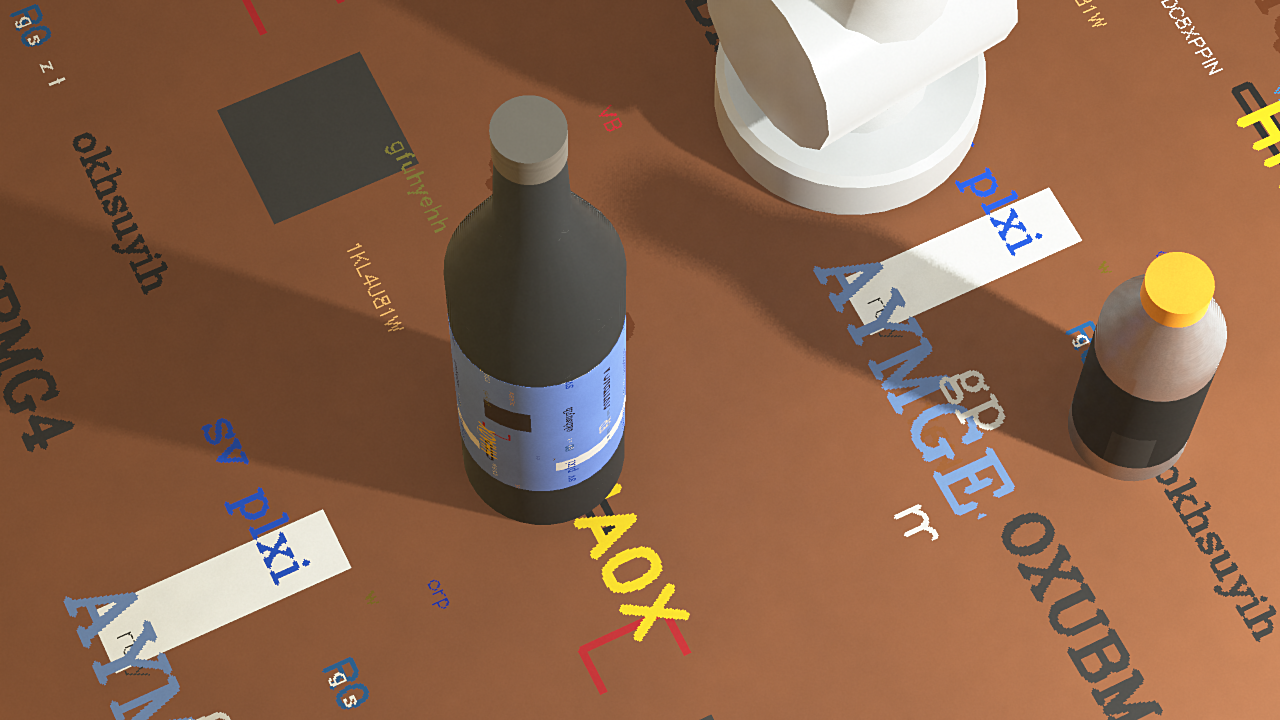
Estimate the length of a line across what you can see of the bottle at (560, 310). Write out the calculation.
True size: about 7.4 cm
Endpoints: (447, 310), (625, 310)
Apparent size = 625 - 447 = 178 px
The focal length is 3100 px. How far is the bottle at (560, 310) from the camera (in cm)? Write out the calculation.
Distance from the camera = focal length * true size / apparent size = 3100 * 7.4 / 178 = 128.9 cm
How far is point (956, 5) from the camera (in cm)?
141.9
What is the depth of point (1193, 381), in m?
1.358
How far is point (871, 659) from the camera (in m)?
1.411
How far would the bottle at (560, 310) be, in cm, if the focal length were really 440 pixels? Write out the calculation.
Distance from the camera = focal length * true size / apparent size = 440 * 7.4 / 178 = 18.3 cm
